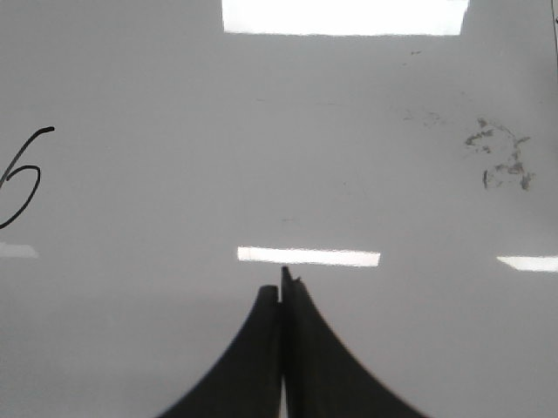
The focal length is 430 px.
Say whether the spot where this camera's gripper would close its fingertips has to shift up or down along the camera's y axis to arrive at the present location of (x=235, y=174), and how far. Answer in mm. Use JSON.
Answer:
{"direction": "up", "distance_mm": 51}

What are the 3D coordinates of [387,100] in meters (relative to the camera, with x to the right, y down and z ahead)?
(0.090, -0.080, 0.350)

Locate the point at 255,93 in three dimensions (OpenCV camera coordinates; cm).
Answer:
(-1.7, -8.6, 35.2)

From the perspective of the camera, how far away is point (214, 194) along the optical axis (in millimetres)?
336

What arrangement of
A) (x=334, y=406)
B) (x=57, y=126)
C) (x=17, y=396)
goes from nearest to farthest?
(x=334, y=406) < (x=17, y=396) < (x=57, y=126)

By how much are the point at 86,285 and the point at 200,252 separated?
0.285 ft

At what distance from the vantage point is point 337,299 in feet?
1.053

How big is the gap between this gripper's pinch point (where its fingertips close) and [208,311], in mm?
216

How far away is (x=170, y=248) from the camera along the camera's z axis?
32.8 cm

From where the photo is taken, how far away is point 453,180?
0.337 m

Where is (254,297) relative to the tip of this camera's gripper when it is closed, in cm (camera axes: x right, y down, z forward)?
(-2.0, 4.2, 20.5)

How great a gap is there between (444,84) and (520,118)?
66 mm

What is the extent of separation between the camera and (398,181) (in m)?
0.338

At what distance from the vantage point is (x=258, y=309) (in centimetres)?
9.7

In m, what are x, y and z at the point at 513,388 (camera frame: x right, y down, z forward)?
(0.169, 0.135, 0.307)

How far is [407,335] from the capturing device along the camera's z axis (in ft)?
1.035

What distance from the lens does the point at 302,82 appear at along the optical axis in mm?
354

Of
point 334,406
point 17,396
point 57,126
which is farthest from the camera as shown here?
point 57,126

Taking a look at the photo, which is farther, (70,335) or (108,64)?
(108,64)

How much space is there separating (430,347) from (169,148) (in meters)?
0.248

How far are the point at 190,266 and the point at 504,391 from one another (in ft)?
0.797

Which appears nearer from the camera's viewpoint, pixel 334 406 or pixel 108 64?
pixel 334 406

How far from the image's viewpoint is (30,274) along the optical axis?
1.065 feet

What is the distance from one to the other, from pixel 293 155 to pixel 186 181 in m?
0.087

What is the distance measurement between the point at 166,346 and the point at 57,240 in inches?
4.55

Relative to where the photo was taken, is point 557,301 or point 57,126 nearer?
point 557,301

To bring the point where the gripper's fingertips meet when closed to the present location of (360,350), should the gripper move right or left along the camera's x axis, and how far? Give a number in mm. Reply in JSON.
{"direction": "right", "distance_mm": 58}
